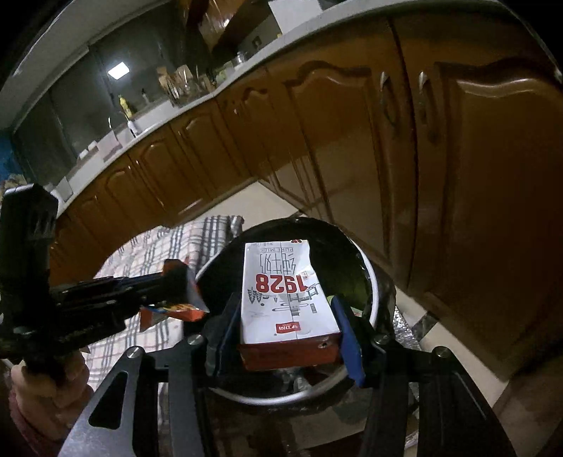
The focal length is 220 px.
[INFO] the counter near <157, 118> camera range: 1.481 m.
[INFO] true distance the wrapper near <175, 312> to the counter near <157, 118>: 1.953 m.
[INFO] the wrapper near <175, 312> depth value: 0.139 m.
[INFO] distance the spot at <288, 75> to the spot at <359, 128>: 0.258 m.
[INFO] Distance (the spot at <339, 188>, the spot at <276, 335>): 0.599 m.
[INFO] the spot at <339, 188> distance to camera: 0.636 m.
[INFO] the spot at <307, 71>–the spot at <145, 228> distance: 1.511 m.
